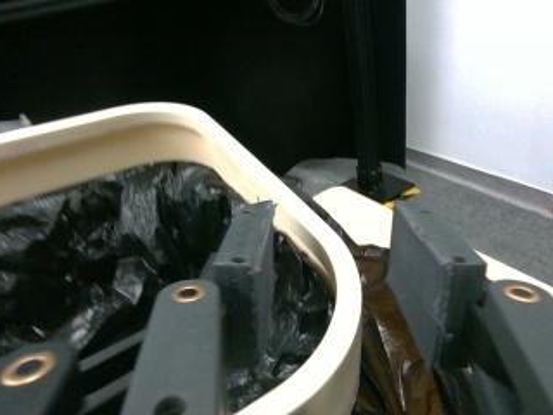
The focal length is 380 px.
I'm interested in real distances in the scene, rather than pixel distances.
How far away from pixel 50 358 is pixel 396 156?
69.91 inches

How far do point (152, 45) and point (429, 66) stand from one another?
1173 mm

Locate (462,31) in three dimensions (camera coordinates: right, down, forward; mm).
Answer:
(747, -705, 1451)

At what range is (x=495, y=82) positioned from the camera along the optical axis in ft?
4.673

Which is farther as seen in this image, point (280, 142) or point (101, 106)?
point (280, 142)

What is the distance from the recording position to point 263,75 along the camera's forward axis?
157.8cm

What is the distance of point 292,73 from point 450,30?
0.675 meters

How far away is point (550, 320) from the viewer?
56 mm

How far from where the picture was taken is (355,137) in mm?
1771

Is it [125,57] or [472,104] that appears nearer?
[125,57]

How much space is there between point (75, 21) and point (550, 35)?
151.2cm

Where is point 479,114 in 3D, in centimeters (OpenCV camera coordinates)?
(86.9, -39.6, 154.3)

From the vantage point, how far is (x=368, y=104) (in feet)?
5.346

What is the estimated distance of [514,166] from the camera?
151.3 centimetres

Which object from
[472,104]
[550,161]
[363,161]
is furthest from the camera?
[363,161]

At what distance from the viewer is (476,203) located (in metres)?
1.590

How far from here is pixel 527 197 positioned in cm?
149.7
